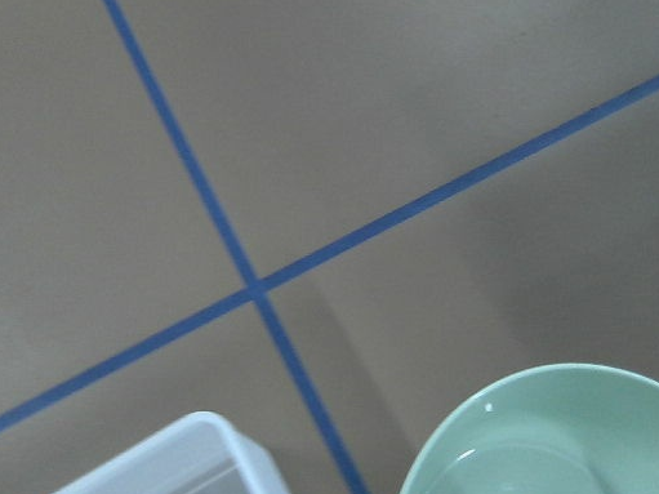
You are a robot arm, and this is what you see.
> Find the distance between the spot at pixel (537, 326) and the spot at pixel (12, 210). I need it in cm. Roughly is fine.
The straight-line distance between the spot at pixel (537, 326) and the spot at pixel (12, 210) is 37 centimeters.
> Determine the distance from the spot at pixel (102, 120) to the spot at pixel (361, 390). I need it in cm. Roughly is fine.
Between the spot at pixel (102, 120) and the spot at pixel (361, 390), the distance is 28 centimeters.
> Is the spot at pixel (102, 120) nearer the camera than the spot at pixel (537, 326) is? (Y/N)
N.
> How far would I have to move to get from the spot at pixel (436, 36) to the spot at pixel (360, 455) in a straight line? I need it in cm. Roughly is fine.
As the crow flies, the spot at pixel (436, 36) to the spot at pixel (360, 455) is 30 centimeters.
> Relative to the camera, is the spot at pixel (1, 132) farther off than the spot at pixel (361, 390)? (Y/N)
Y.
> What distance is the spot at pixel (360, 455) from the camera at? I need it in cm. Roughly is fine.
In this image, the depth of the spot at pixel (360, 455) is roughly 35 centimeters.
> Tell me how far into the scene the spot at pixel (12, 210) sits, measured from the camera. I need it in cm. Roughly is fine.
The distance from the camera to the spot at pixel (12, 210) is 44 centimeters.
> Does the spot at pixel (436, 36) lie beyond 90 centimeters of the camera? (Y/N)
N.
